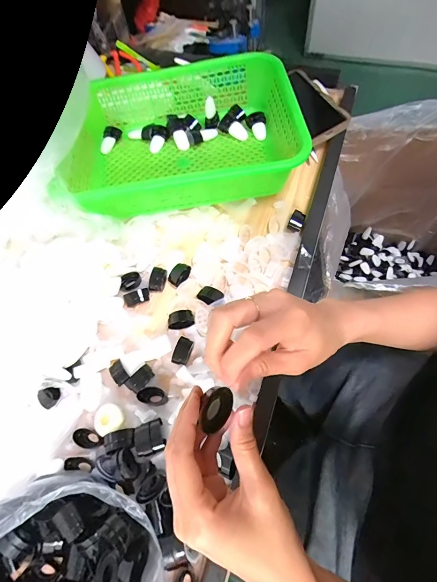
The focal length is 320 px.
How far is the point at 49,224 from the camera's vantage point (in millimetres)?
421

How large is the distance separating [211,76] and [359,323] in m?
0.499

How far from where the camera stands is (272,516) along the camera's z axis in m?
0.207

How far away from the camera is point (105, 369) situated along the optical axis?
0.393 metres

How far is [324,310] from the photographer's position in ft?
0.863

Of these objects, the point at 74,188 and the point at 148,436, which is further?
the point at 74,188

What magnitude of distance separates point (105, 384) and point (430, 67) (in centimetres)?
219.0

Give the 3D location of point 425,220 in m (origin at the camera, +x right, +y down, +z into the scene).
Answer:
(0.536, -0.181, 0.820)

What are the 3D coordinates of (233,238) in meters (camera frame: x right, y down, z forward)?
(0.022, -0.077, 0.461)

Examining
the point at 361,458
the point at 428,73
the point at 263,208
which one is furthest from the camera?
the point at 428,73

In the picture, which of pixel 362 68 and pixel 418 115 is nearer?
pixel 418 115

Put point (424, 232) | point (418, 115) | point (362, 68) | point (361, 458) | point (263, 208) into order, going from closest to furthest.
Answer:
point (361, 458), point (263, 208), point (418, 115), point (424, 232), point (362, 68)

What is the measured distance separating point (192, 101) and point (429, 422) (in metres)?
0.610

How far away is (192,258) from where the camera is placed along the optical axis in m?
0.453

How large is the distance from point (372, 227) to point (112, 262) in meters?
0.738

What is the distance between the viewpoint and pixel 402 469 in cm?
36.8

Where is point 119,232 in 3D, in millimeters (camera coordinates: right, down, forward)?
(-138, -82, 444)

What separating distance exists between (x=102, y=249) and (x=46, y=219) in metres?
0.082

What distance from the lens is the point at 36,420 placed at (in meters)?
0.366

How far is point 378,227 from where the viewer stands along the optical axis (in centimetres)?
87.5

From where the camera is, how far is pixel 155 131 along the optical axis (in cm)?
56.5

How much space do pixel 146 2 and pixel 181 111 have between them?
3.304ft

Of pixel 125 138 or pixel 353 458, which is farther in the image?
pixel 125 138
